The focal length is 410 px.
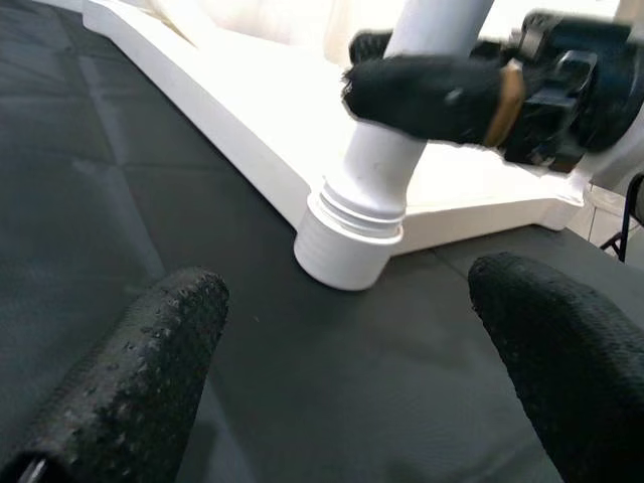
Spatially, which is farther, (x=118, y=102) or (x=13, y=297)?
(x=118, y=102)

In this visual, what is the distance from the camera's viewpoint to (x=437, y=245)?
0.976ft

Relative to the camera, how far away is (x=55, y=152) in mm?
227

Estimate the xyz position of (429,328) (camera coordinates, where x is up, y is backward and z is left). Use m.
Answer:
(-0.045, -0.220, -0.055)

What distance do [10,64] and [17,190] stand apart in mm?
189

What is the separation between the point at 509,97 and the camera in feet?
0.463

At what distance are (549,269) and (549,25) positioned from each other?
0.132 metres

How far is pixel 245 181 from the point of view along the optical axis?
0.287m

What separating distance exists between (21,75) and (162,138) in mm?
114

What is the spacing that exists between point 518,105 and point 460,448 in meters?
0.130

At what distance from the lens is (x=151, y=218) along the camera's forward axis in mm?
211

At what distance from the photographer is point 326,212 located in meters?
0.205

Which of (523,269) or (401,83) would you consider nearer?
(523,269)

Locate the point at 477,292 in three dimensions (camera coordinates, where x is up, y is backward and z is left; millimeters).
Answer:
(-11, -97, -36)

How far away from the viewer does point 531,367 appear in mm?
77

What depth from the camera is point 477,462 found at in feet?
0.509

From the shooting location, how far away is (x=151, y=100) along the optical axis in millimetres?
354

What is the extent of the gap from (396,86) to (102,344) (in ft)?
0.381

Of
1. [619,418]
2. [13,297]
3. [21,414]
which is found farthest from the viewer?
[13,297]

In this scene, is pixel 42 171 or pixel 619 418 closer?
pixel 619 418

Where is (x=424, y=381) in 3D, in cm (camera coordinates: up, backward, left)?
(-6.1, -18.1, -4.4)

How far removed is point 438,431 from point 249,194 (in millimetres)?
181

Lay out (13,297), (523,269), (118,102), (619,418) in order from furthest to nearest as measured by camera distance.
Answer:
(118,102), (13,297), (523,269), (619,418)
